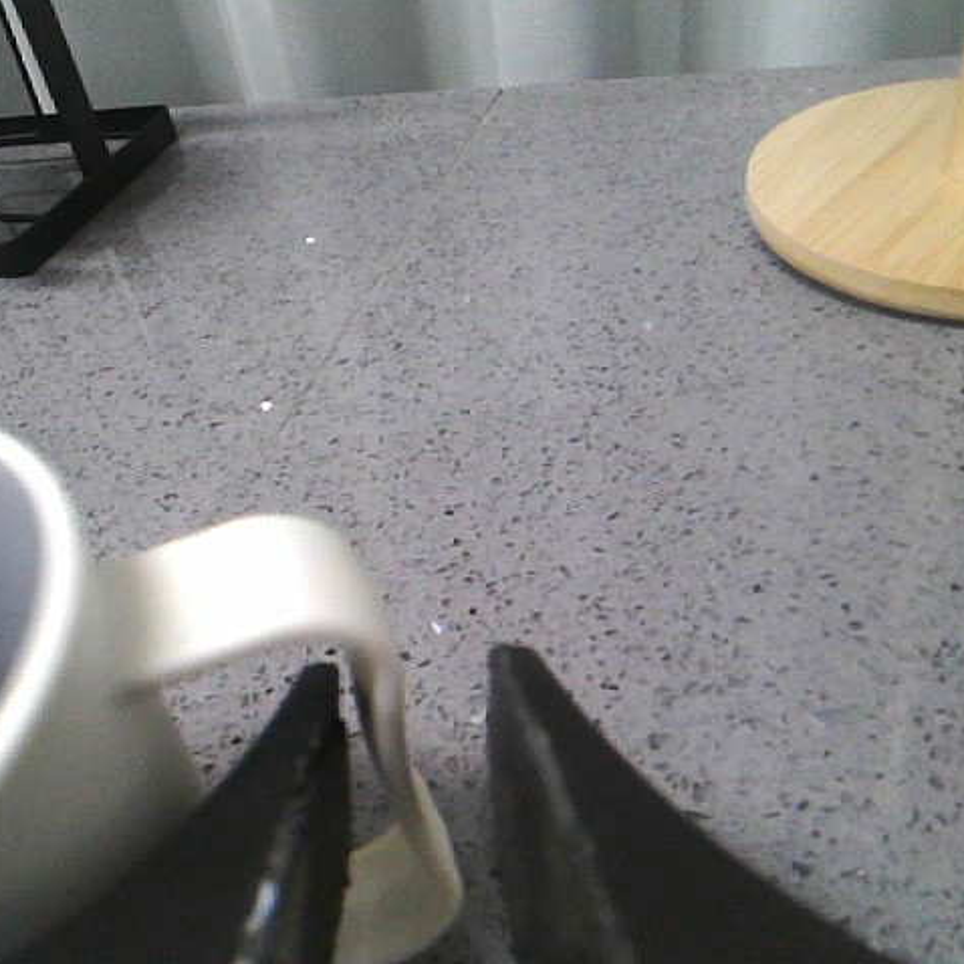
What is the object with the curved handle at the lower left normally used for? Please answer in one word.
Drinking
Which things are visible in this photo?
The photo shows a white mug, two dark gripper fingers, a round wooden base, a black frame, a speckled grey surface and a pale curtain.
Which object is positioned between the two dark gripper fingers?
The handle of the white mug is between the two dark gripper fingers.
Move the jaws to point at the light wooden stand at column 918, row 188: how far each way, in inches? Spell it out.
Right by six inches, then up by two inches.
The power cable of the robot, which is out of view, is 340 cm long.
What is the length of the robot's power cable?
340 cm
